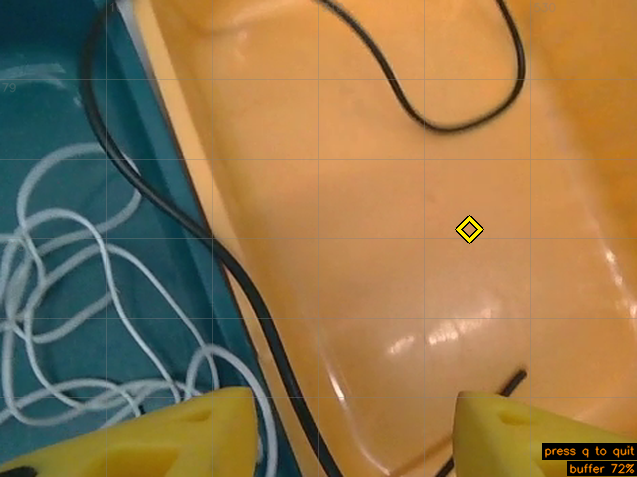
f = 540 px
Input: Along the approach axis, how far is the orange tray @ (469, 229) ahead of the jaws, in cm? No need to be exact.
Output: 13
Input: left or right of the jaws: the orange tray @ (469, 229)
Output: right
